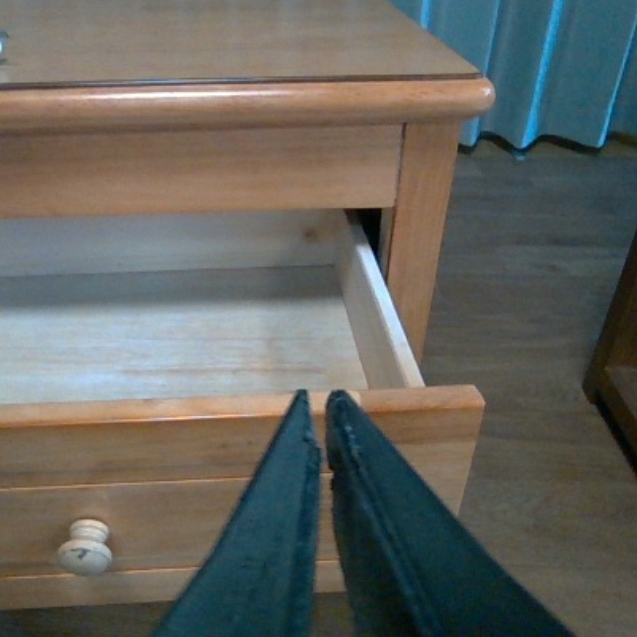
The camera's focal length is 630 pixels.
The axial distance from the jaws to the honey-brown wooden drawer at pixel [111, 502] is 12.6 centimeters.
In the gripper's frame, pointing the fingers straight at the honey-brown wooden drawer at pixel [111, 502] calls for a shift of 7.7 centimeters to the left and 17.9 centimeters down.
